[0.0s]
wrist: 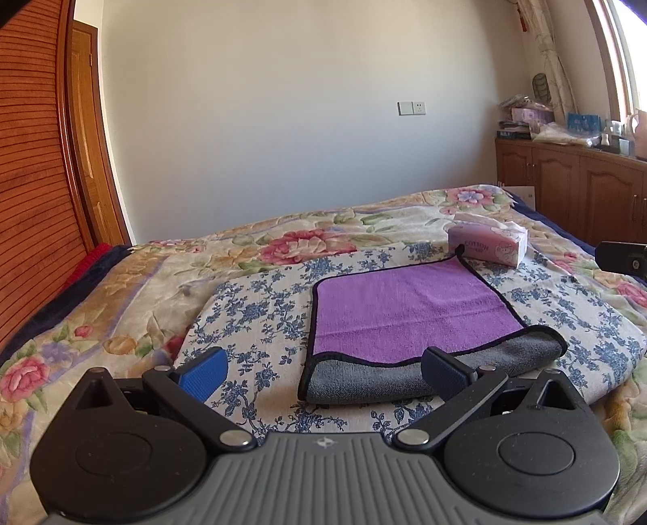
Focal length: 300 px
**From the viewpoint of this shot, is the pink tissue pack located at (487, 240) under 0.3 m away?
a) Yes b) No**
b)

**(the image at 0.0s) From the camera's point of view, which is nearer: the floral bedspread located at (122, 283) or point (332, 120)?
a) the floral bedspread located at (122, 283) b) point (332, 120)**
a)

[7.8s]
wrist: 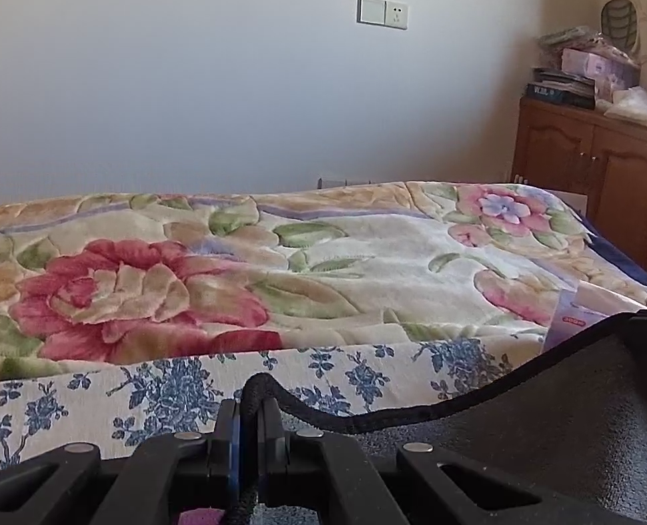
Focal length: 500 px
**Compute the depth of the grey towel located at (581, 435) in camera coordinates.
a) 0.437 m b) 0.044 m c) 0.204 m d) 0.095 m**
c)

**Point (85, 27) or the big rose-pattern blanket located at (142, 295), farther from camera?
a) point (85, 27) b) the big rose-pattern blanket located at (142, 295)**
a)

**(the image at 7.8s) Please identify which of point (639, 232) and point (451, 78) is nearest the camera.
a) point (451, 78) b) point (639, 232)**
b)

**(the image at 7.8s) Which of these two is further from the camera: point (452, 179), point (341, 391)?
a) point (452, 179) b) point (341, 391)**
a)

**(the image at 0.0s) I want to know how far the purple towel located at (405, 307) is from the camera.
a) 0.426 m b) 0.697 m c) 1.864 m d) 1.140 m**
a)

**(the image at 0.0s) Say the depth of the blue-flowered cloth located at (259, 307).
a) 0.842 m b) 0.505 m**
b)

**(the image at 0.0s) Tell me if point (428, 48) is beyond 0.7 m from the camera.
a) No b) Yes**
b)

